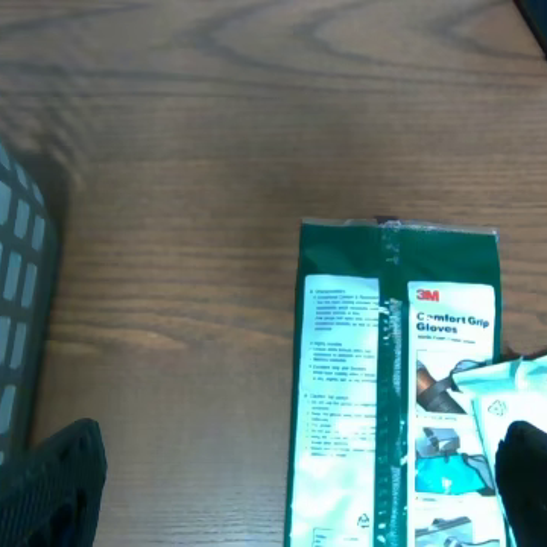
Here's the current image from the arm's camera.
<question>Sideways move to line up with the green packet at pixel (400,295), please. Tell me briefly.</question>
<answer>Something like 0.069 m to the right.</answer>
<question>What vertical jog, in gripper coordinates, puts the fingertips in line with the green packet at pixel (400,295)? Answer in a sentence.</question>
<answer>It's 0.086 m down in the gripper's frame.</answer>
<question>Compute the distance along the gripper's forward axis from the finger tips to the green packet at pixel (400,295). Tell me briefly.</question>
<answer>Close to 0.220 m.</answer>
